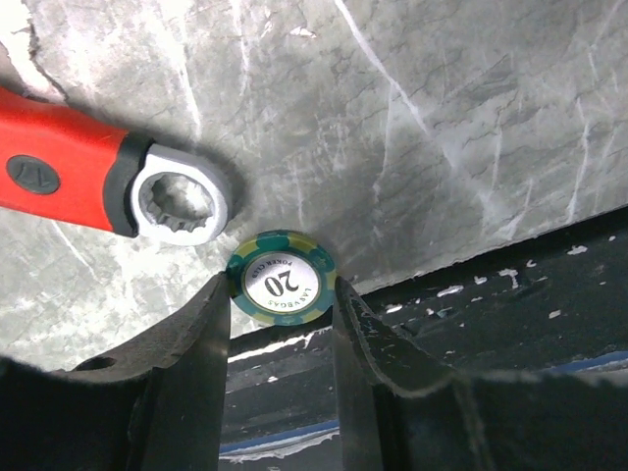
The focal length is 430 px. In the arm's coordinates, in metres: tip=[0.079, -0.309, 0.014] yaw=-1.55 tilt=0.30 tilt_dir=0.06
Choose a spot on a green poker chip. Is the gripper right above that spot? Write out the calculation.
Green poker chip: at (279, 267)
Where the gripper would land: (285, 287)
Error right in the picture ≈ -0.002 m
Error up in the picture ≈ 0.009 m
Picture right, in the arm's axes = (cos(yaw), sin(yaw)) = (cos(-1.55), sin(-1.55)) = (0.021, -1.000)
Picture up, in the arm's axes = (-sin(yaw), cos(yaw)) = (1.000, 0.021)
Move = error right × picture right + error up × picture up = -0.002 × (0.021, -1.000) + 0.009 × (1.000, 0.021) = (0.009, 0.002) m
Target = tip + move = (0.079, -0.309) + (0.009, 0.002) = (0.088, -0.307) m
Length of the move = √(0.009² + 0.002²) = 0.009 m
Lined up (within 0.02 m)? 0.009 < 0.02, so yes
